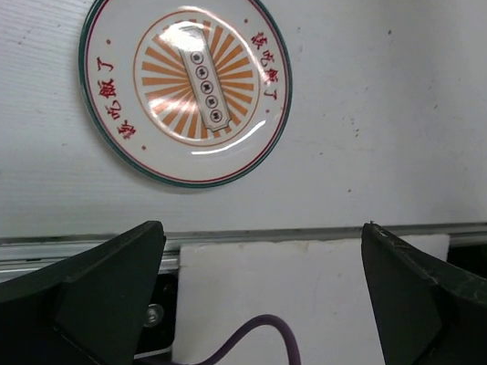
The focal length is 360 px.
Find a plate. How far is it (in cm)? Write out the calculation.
Location: (185, 77)
Edges: (80, 77), (290, 77)
Size in the image = 290 - 80 = 210 px
Actual size: about 17.6 cm
Depth = focal length * actual size / size in the image = 360 * 17.6 / 210 = 30.2 cm
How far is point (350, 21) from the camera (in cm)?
38.9
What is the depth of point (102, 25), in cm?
25.4
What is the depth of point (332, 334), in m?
0.430
